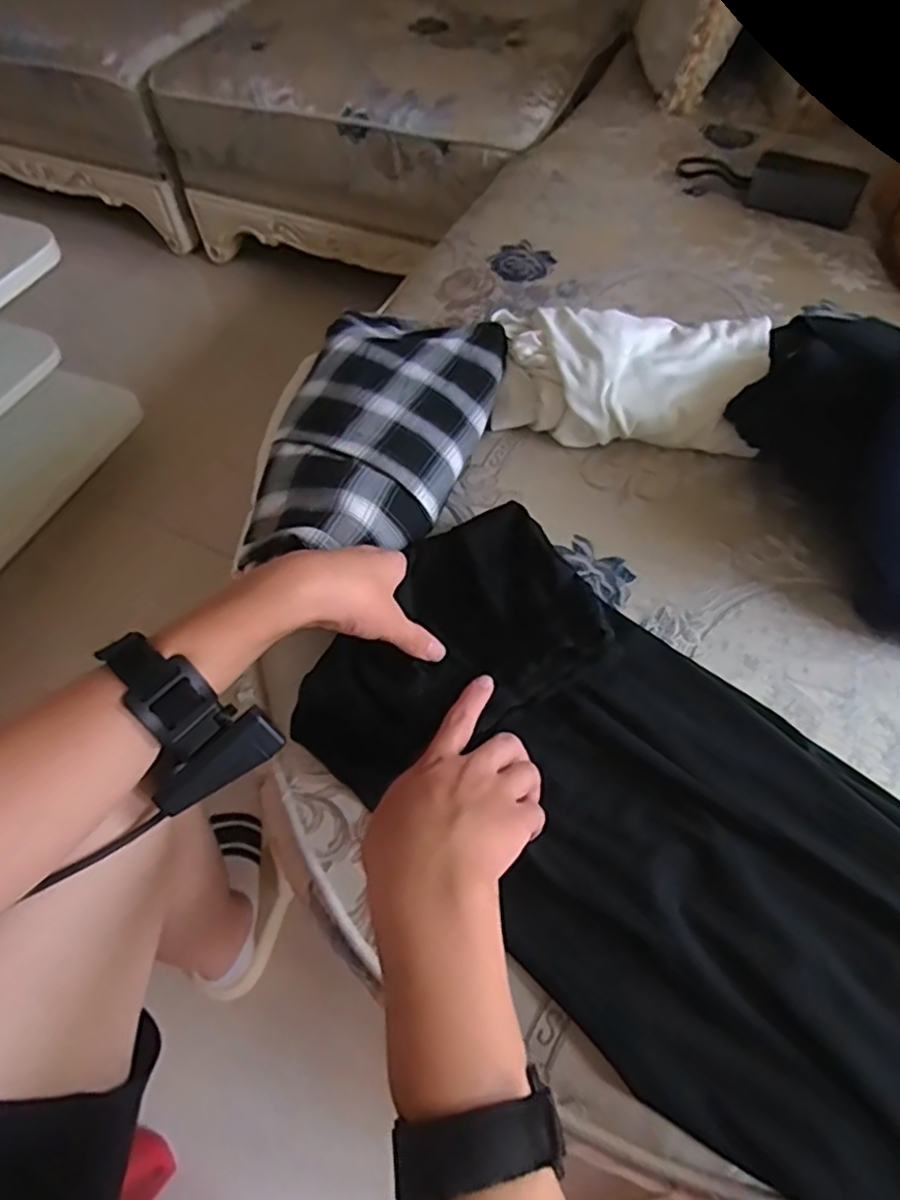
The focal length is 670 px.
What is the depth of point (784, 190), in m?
0.83
